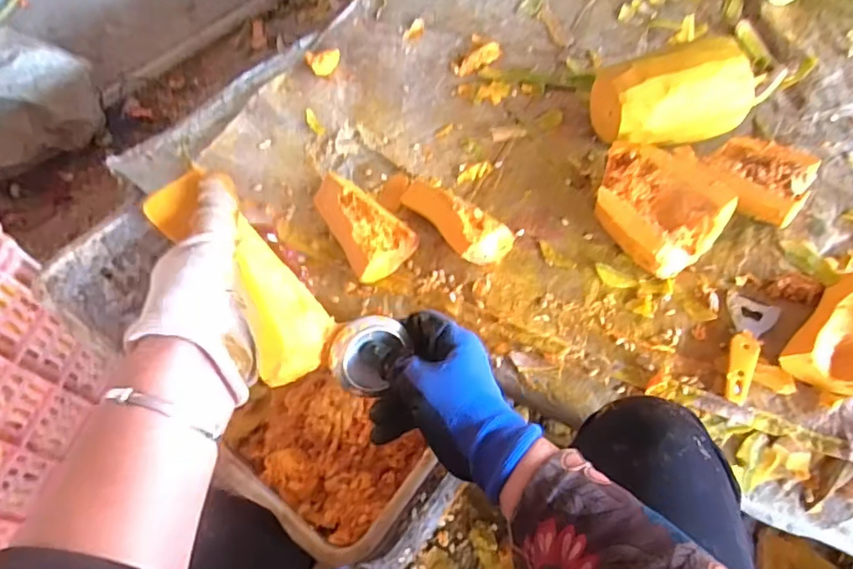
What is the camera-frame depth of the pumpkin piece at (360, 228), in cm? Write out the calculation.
Edges: (322, 178), (406, 261)
Real size across the line of sight ≈ 14.0 cm
Size in the image = √((406 - 322)² + (261 - 178)²) = 118 px
Focal length ≈ 550 px
Distance from the camera = focal length × real size / size in the image = 550 × 14.0 / 118 = 65.3 cm
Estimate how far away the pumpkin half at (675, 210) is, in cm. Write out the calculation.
Edges: (607, 152), (725, 227)
Real size across the line of sight ≈ 16.8 cm
Size in the image = √((725 - 607)² + (227 - 152)²) = 140 px
Distance from the camera = focal length × real size / size in the image = 550 × 16.8 / 140 = 66.0 cm
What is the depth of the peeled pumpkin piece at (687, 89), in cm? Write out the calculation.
Edges: (594, 130), (786, 71)
Real size across the line of sight ≈ 26.4 cm
Size in the image = √((786 - 594)² + (130 - 71)²) = 201 px
Distance from the camera = focal length × real size / size in the image = 550 × 26.4 / 201 = 72.2 cm
